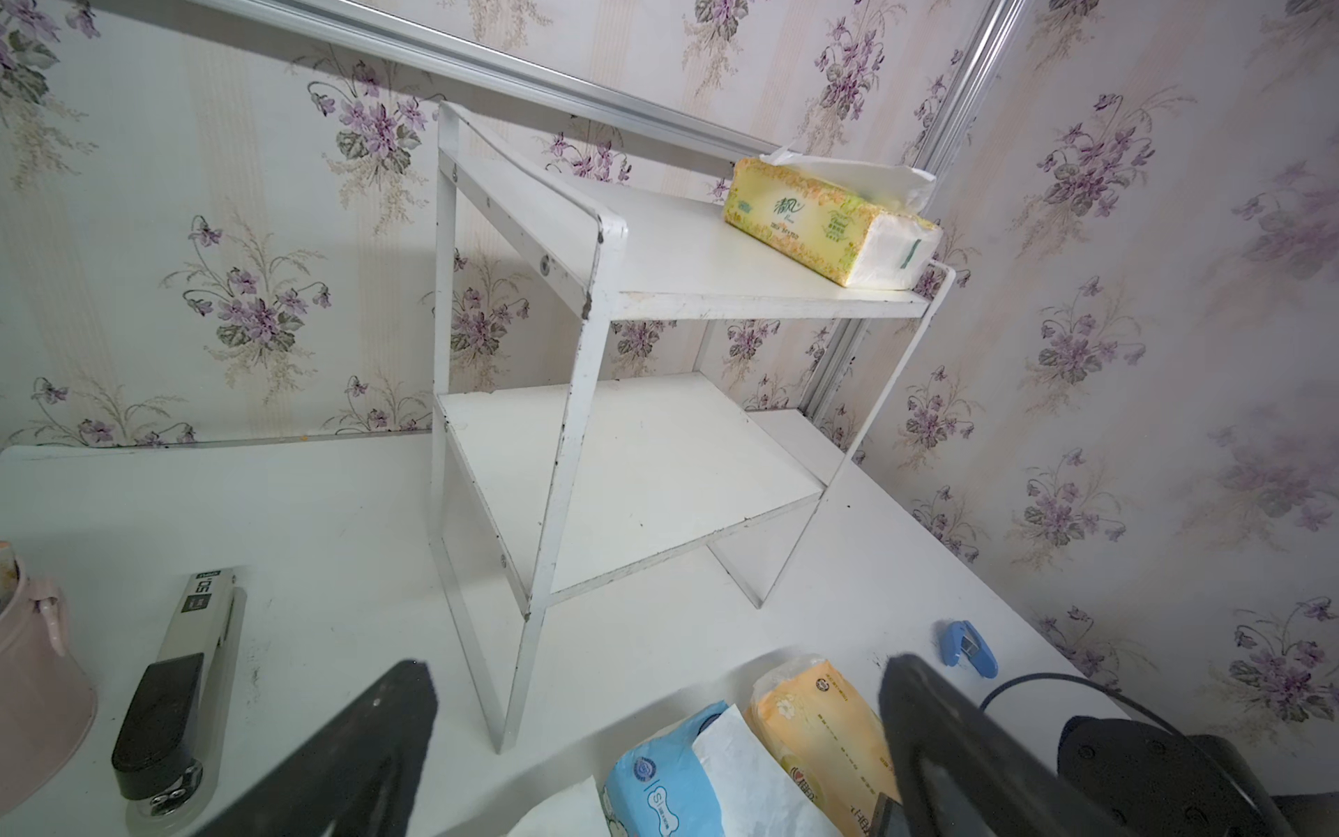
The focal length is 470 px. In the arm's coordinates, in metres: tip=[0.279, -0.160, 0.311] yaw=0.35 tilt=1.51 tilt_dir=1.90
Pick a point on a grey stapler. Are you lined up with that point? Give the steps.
Grey stapler: at (182, 674)
Where the gripper would land if lowered vertically: below the picture
Gap right in the picture ≈ -0.225 m
Gap up in the picture ≈ 0.111 m
Picture right, in the arm's axes = (cos(yaw), sin(yaw)) = (cos(0.35), sin(0.35)) = (0.939, 0.343)
Picture up, in the arm's axes = (-sin(yaw), cos(yaw)) = (-0.343, 0.939)
Move = gap right × picture right + gap up × picture up = -0.225 × (0.939, 0.343) + 0.111 × (-0.343, 0.939) = (-0.249, 0.027) m
Goal = tip + move = (0.279, -0.160) + (-0.249, 0.027) = (0.030, -0.133) m
Length of the move = √((-0.249)² + 0.027²) = 0.250 m
Lined up (within 0.02 m)? 0.250 ≥ 0.02, so no
